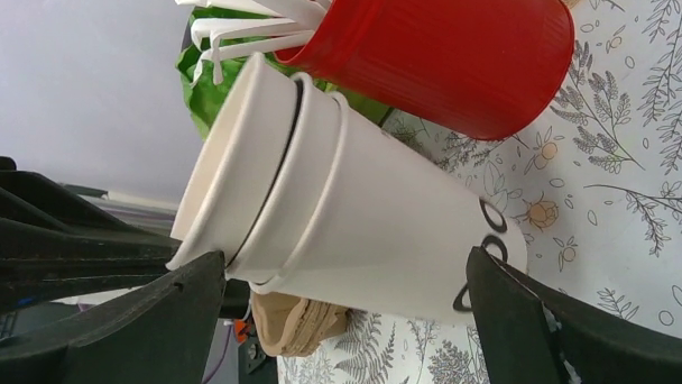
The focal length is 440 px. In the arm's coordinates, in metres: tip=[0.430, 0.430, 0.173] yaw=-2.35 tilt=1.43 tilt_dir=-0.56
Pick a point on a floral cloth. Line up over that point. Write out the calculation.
Floral cloth: at (602, 183)
Going straight down, the gripper lands at: (595, 308)
Error right in the image ≈ 0.022 m
Error up in the image ≈ 0.062 m
Image right, in the arm's axes = (cos(yaw), sin(yaw)) = (cos(-2.35), sin(-2.35)) = (-0.703, -0.711)
Image up, in the arm's axes = (-sin(yaw), cos(yaw)) = (0.711, -0.703)
Move = error right · image right + error up · image up = 0.022 · (-0.703, -0.711) + 0.062 · (0.711, -0.703) = (0.029, -0.059) m
New position = tip + move = (0.430, 0.430) + (0.029, -0.059) = (0.459, 0.371) m
Length of the move = √(0.029² + (-0.059)²) = 0.066 m
Lined up to begin with (within 0.02 m)? 0.066 ≥ 0.02, so no
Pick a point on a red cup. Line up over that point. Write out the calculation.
Red cup: at (435, 29)
Going straight down, the gripper lands at: (595, 308)
Error right in the image ≈ 0.008 m (as if seen from straight overhead; perspective puts the point's pixel left of the landing spot)
Error up in the image ≈ 0.126 m
Image right, in the arm's axes = (cos(yaw), sin(yaw)) = (cos(-2.35), sin(-2.35)) = (-0.703, -0.711)
Image up, in the arm's axes = (-sin(yaw), cos(yaw)) = (0.711, -0.703)
Move = error right · image right + error up · image up = 0.008 · (-0.703, -0.711) + 0.126 · (0.711, -0.703) = (0.084, -0.094) m
New position = tip + move = (0.430, 0.430) + (0.084, -0.094) = (0.514, 0.336) m
Length of the move = √(0.084² + (-0.094)²) = 0.126 m
Lined up to begin with (within 0.02 m)? 0.126 ≥ 0.02, so no
